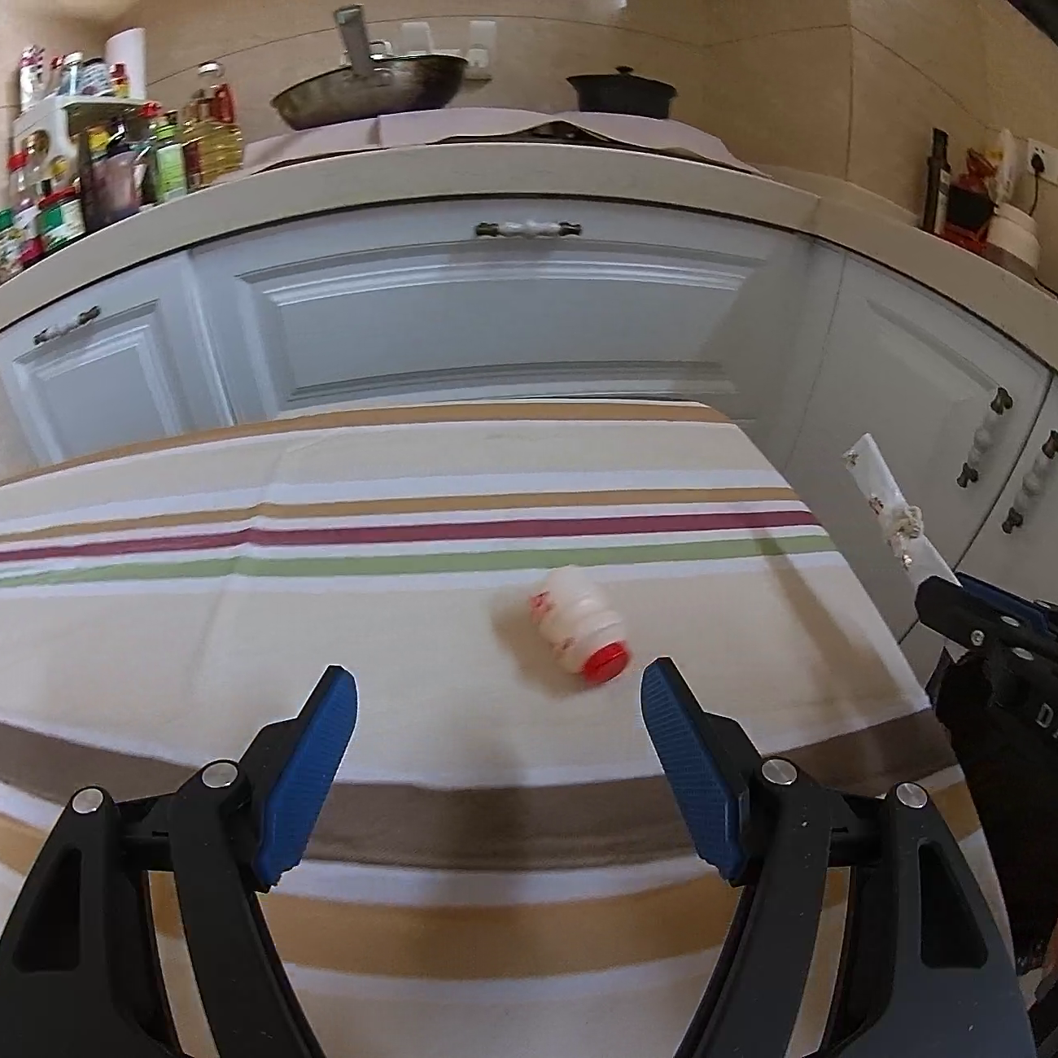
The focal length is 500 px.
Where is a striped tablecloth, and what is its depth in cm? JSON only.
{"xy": [164, 652], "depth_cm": 17.2}
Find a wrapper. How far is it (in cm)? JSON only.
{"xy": [889, 513], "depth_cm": 15.7}
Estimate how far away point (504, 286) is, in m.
0.525
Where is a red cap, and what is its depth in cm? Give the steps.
Position in the image: (606, 662)
Opposite edges: (582, 675), (628, 652)
Span in pixels = √((628 − 582)² + (675 − 652)²) = 51 px
Actual span ≈ 1.7 cm
Distance = focal length × actual span ÷ span in pixels = 500 × 1.7 ÷ 51 = 16.7 cm
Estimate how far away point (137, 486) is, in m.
0.261
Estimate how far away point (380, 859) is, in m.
0.121
